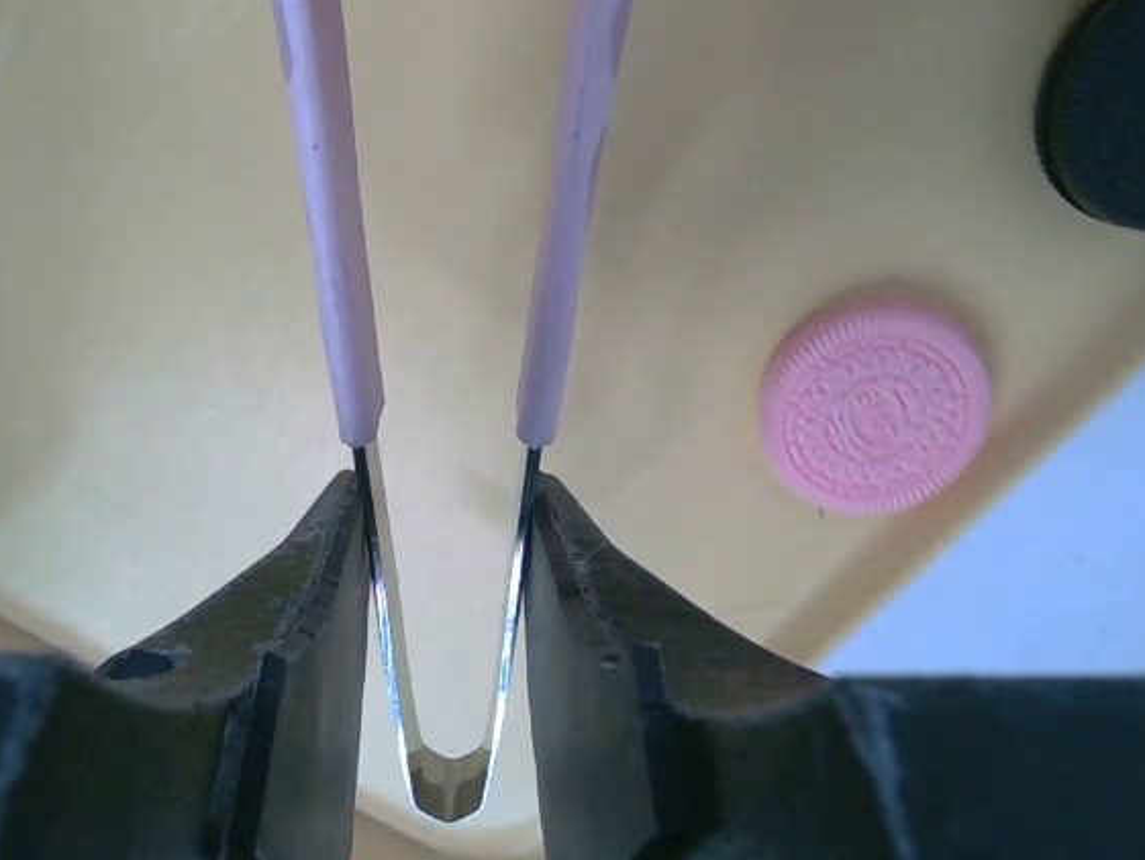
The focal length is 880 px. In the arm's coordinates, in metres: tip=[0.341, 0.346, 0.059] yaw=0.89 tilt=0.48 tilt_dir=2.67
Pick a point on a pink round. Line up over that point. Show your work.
Pink round: pixel (876, 397)
Going straight down, the gripper lands at: (475, 382)
Gap right in the picture: about 0.082 m
Gap up in the picture: about 0.002 m
Picture right, in the arm's axes = (cos(yaw), sin(yaw)) = (cos(0.89), sin(0.89)) = (0.629, 0.777)
Picture up, in the arm's axes = (-sin(yaw), cos(yaw)) = (-0.777, 0.629)
Move = gap right * picture right + gap up * picture up = 0.082 * (0.629, 0.777) + 0.002 * (-0.777, 0.629) = (0.050, 0.065) m
Target = tip + move = (0.341, 0.346) + (0.050, 0.065) = (0.391, 0.411) m
Distance to move = sqrt(0.050^2 + 0.065^2) = 0.082 m
Already lined up (within 0.02 m)? 0.082 >= 0.02, so no
